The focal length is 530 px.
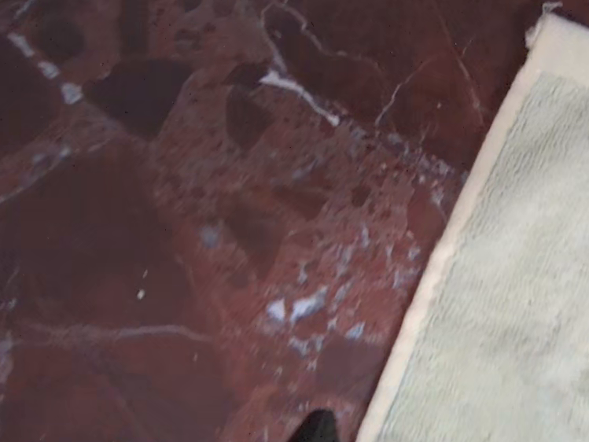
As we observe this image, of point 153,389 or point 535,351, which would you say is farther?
point 153,389

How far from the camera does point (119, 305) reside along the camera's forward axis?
19.7 centimetres

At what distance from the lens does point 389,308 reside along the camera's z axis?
0.174 m

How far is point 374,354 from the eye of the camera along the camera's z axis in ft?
0.582

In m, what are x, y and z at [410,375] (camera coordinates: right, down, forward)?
(0.038, 0.046, 0.174)

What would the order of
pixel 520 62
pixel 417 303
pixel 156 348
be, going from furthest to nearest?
1. pixel 156 348
2. pixel 417 303
3. pixel 520 62

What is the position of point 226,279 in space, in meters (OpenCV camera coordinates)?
(-0.019, 0.016, 0.187)

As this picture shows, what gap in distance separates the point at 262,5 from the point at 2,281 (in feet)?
0.372

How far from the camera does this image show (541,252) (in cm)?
15.7

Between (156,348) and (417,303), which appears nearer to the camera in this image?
(417,303)

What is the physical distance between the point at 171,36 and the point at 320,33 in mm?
46

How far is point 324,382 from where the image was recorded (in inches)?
7.22

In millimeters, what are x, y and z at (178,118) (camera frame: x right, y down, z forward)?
(-34, -31, 183)

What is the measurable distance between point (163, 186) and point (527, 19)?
0.124 meters

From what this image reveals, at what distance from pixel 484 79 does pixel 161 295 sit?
0.119 metres

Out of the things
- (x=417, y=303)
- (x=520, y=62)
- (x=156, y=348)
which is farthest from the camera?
(x=156, y=348)

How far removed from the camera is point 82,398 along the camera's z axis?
20.5cm

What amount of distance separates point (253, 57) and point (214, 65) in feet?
0.041

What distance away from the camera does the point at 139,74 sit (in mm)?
184

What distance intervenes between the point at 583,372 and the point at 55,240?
17.1 cm

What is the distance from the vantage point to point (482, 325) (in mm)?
165

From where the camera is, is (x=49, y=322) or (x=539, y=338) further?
(x=49, y=322)

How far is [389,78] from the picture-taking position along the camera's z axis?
0.162m
